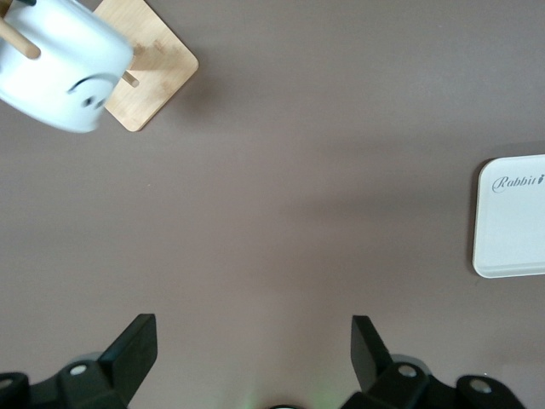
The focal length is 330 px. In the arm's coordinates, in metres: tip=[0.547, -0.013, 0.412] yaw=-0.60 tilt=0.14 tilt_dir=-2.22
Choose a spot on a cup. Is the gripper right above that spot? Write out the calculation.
Cup: at (60, 69)
Spot straight below the gripper: (270, 190)
Gap right in the picture ≈ -0.153 m
Gap up in the picture ≈ 0.148 m
Picture right, in the arm's axes = (cos(yaw), sin(yaw)) = (cos(-0.60), sin(-0.60)) = (0.825, -0.565)
Picture up, in the arm's axes = (-sin(yaw), cos(yaw)) = (0.565, 0.825)
Move = gap right × picture right + gap up × picture up = -0.153 × (0.825, -0.565) + 0.148 × (0.565, 0.825) = (-0.043, 0.209) m
Goal = tip + move = (0.547, -0.013) + (-0.043, 0.209) = (0.504, 0.196) m
Length of the move = √((-0.043)² + 0.209²) = 0.213 m
Lined up (within 0.02 m)? 0.213 ≥ 0.02, so no
